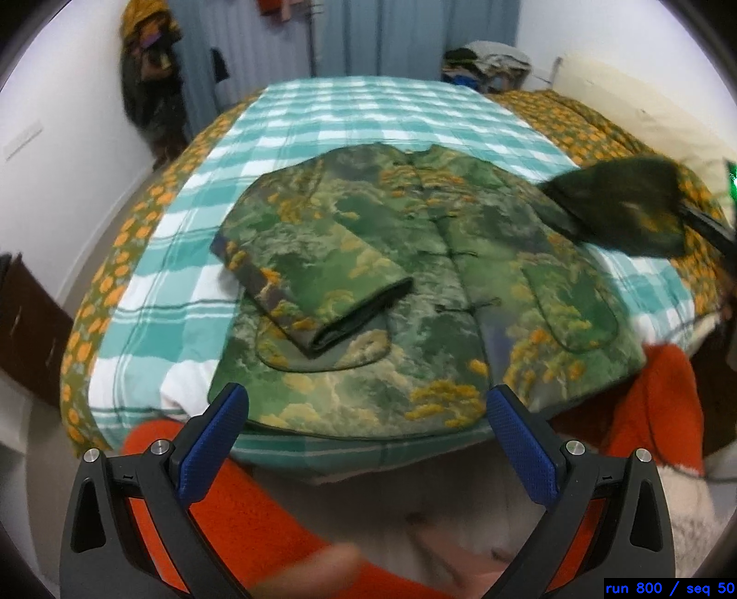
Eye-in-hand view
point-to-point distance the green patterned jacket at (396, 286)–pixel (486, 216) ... 25.1 centimeters
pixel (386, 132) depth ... 71.3 centimeters
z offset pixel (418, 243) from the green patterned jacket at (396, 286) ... 6.9 centimeters
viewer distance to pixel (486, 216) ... 43.6 centimeters
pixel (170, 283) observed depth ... 36.8 centimeters
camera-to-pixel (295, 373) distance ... 25.5 centimeters
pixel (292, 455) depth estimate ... 24.5 centimeters
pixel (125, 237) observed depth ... 42.5 centimeters
